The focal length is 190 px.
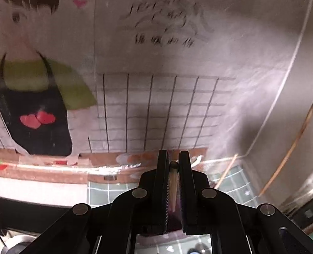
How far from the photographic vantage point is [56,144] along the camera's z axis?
1.260 ft

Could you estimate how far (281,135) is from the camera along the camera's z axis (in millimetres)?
389

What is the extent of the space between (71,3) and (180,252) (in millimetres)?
516

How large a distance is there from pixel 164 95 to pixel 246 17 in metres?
0.205

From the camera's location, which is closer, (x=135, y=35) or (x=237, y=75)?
(x=135, y=35)

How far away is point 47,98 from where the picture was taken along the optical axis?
1.002 ft

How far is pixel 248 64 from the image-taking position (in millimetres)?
322

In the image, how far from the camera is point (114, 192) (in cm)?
47.0

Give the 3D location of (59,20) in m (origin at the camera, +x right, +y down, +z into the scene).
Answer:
(-0.146, -0.150, 0.220)

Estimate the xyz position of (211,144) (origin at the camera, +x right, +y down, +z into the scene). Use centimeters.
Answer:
(13.9, 4.5, 46.5)

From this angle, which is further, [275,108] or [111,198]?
[111,198]

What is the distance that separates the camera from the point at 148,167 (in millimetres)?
478

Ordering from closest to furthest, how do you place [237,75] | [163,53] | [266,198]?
1. [163,53]
2. [237,75]
3. [266,198]

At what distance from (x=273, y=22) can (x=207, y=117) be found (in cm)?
24.2

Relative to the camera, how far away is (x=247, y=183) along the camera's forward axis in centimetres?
49.1

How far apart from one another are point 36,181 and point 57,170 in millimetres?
97

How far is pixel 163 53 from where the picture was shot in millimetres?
287

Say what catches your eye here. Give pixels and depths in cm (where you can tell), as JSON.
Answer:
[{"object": "wooden chopstick", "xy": [172, 186]}, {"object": "cartoon sticker", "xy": [29, 88], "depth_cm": 28.5}]
